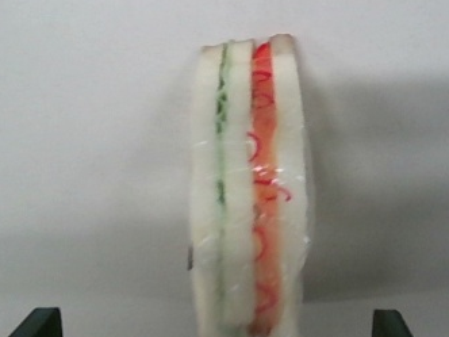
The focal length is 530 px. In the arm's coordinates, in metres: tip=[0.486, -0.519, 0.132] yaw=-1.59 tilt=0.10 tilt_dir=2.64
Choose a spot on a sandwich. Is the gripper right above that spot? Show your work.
Sandwich: pixel (246, 202)
Spot straight below the gripper: (232, 262)
Offset right in the image: about 0.006 m
Offset up in the image: about 0.022 m
Image right, in the arm's axes = (cos(yaw), sin(yaw)) = (cos(-1.59), sin(-1.59)) = (-0.019, -1.000)
Image up, in the arm's axes = (-sin(yaw), cos(yaw)) = (1.000, -0.019)
Move = offset right * image right + offset up * image up = 0.006 * (-0.019, -1.000) + 0.022 * (1.000, -0.019) = (0.022, -0.006) m
Goal = tip + move = (0.486, -0.519) + (0.022, -0.006) = (0.508, -0.525) m
Length of the move = sqrt(0.022^2 + (-0.006)^2) = 0.023 m
Lined up (within 0.02 m)? 0.023 >= 0.02, so no
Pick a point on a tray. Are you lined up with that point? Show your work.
Tray: pixel (29, 87)
Spot straight below the gripper: (232, 262)
Offset right in the image: about -0.115 m
Offset up in the image: about 0.054 m
Image right, in the arm's axes = (cos(yaw), sin(yaw)) = (cos(-1.59), sin(-1.59)) = (-0.019, -1.000)
Image up, in the arm's axes = (-sin(yaw), cos(yaw)) = (1.000, -0.019)
Move = offset right * image right + offset up * image up = -0.115 * (-0.019, -1.000) + 0.054 * (1.000, -0.019) = (0.056, 0.114) m
Goal = tip + move = (0.486, -0.519) + (0.056, 0.114) = (0.542, -0.405) m
Length of the move = sqrt(0.056^2 + 0.114^2) = 0.127 m
Lined up (within 0.02 m)? 0.127 >= 0.02, so no
